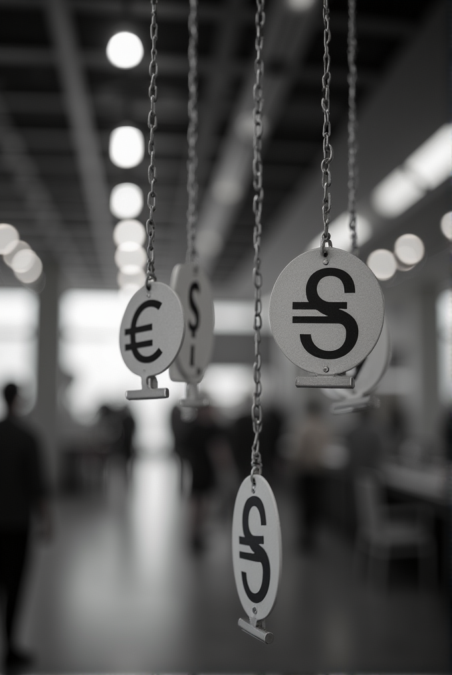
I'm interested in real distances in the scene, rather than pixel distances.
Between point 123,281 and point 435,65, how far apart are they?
28.4ft

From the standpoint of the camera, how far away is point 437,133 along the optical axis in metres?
4.80

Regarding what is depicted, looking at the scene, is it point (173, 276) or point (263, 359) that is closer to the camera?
point (173, 276)

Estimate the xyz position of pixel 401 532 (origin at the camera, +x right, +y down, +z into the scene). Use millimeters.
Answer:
(1576, 1749, 6172)

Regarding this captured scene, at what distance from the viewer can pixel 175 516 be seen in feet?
32.9

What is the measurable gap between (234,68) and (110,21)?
95 cm

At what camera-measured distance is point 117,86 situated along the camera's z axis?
17.4ft

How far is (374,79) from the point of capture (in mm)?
5184

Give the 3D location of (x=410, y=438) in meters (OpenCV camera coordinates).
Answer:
(3.45, 1.88, 12.88)

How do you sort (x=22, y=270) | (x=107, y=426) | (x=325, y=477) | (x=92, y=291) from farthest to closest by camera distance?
(x=92, y=291) > (x=107, y=426) > (x=22, y=270) > (x=325, y=477)

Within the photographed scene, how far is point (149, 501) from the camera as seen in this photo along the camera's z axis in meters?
11.6

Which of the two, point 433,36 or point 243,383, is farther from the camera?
point 243,383

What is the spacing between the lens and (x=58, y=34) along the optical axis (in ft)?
14.8

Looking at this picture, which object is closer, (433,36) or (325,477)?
(433,36)

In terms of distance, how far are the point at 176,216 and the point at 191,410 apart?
7505mm

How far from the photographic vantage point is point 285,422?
1622 centimetres

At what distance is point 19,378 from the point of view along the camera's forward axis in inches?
532

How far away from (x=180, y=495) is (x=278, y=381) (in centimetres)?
584

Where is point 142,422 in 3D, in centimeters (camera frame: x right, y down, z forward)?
(-237, 241, 1955)

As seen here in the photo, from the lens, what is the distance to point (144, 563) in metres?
6.90

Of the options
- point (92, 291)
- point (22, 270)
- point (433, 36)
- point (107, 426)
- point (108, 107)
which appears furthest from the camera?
point (92, 291)

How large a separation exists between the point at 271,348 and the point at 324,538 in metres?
10.0

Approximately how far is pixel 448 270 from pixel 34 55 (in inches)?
279
